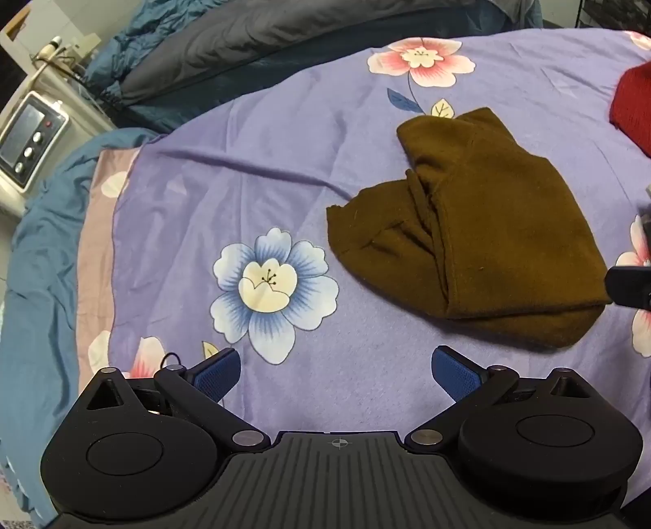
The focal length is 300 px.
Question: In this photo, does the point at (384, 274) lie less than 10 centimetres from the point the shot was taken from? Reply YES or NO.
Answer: NO

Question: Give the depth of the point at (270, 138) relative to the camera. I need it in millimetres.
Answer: 376

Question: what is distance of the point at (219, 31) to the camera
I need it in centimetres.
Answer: 64.4

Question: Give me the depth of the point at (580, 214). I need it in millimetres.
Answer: 219

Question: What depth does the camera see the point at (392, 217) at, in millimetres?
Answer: 270

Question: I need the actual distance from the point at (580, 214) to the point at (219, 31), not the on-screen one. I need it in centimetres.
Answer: 98.8

